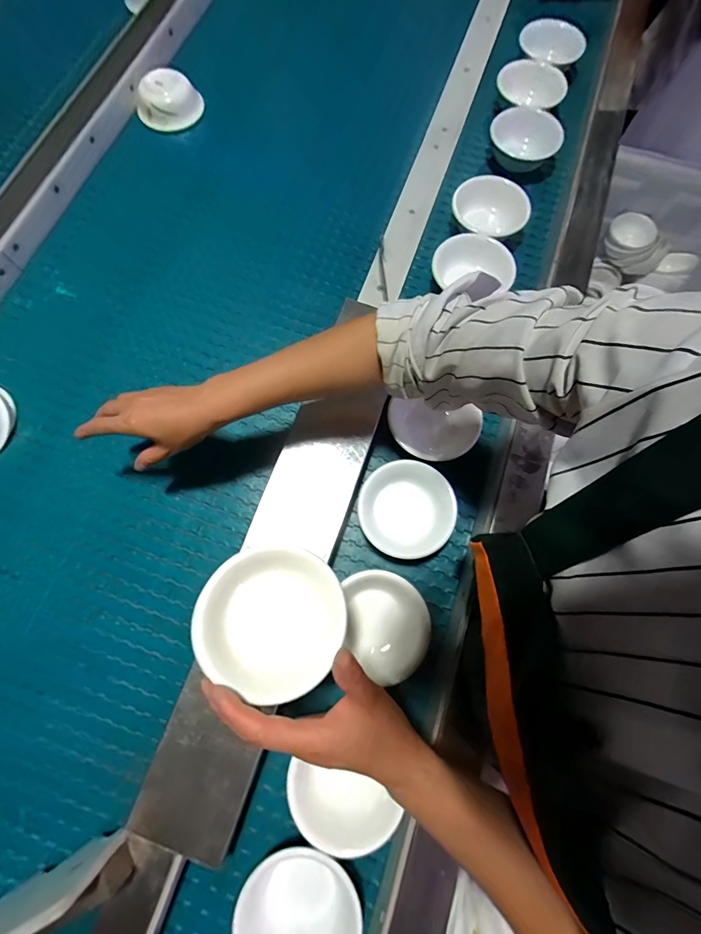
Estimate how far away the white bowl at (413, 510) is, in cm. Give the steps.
Edges: (407, 459), (407, 561)
True size ≈ 12.4 cm
Size in pixels = 561 - 459 = 102 px
Focal length ≈ 380 px
Distance = focal length · true size / size in pixels = 380 · 12.4 / 102 = 46.2 cm
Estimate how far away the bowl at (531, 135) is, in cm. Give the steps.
Edges: (489, 137), (564, 137)
True size ≈ 12.3 cm
Size in pixels = 564 - 489 = 75 px
Distance = focal length · true size / size in pixels = 380 · 12.3 / 75 = 62.3 cm
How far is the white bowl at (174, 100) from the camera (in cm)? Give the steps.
Edges: (136, 101), (204, 101)
True size ≈ 11.4 cm
Size in pixels = 204 - 136 = 68 px
Distance = focal length · true size / size in pixels = 380 · 11.4 / 68 = 63.7 cm
